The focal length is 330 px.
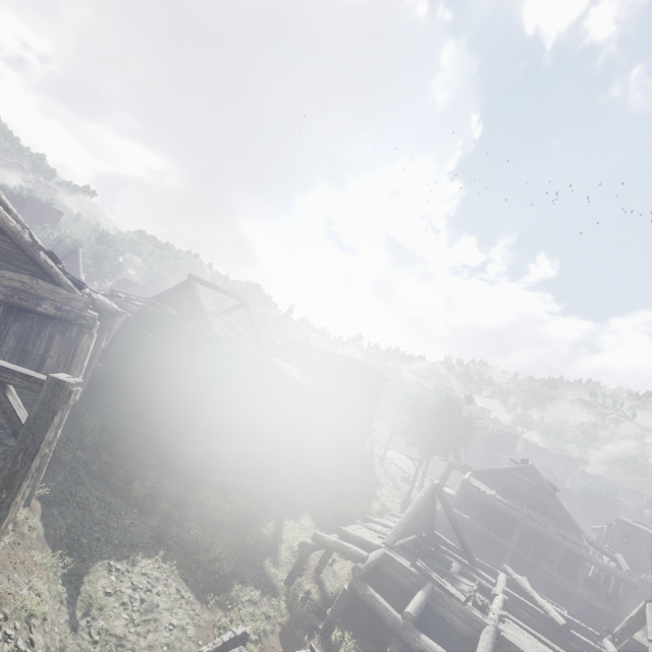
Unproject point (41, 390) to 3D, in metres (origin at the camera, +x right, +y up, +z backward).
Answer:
(-3.60, -0.82, -4.12)

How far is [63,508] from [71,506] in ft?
1.20

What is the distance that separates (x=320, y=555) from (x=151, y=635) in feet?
32.4

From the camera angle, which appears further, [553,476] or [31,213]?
[553,476]

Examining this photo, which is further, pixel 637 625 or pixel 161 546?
pixel 637 625

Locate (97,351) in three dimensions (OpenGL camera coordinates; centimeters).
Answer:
(-1004, -114, -1430)

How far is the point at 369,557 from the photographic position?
13.3 meters

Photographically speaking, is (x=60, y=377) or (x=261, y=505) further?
(x=261, y=505)

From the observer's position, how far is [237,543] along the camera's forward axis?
47.5 feet

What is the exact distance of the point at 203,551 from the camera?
42.5 ft

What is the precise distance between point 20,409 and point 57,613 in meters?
7.46

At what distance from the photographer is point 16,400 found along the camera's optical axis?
4215 mm

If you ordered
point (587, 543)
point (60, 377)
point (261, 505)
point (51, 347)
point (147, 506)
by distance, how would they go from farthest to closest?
point (587, 543) → point (261, 505) → point (147, 506) → point (51, 347) → point (60, 377)

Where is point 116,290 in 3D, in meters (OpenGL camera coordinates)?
(-14.65, 2.46, -22.81)

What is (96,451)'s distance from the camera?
14102 millimetres

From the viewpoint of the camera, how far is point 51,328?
352 inches

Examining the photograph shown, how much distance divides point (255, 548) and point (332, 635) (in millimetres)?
4607

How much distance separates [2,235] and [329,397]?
30275 millimetres

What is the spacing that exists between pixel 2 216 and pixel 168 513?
1220cm

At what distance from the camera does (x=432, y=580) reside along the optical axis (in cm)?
1309

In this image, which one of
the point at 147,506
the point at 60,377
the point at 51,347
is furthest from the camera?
the point at 147,506

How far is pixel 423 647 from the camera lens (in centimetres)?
1055

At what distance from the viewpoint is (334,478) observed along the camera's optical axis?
90.6 feet
